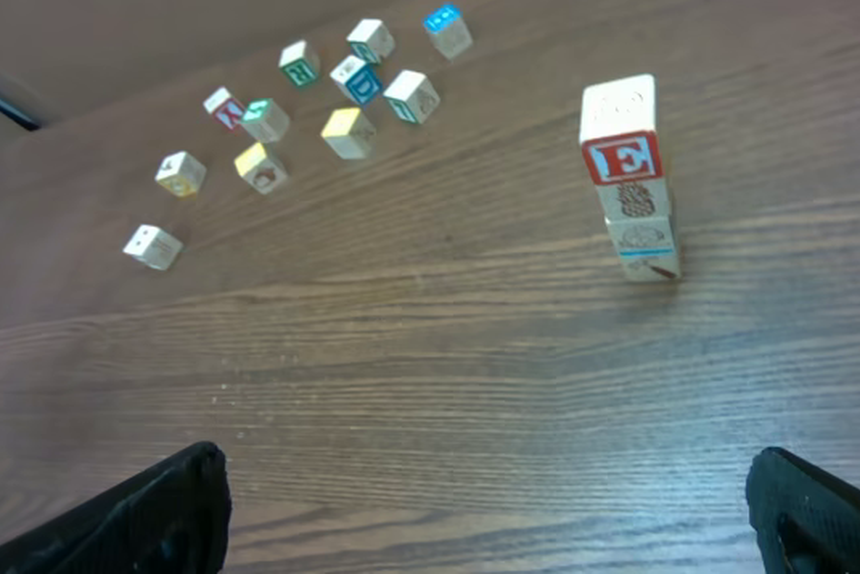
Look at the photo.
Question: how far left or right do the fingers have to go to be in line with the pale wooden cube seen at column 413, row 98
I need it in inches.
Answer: Just about 2.9 inches to the left.

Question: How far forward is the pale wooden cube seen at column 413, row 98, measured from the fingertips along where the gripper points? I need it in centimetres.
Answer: Roughly 38.4 centimetres.

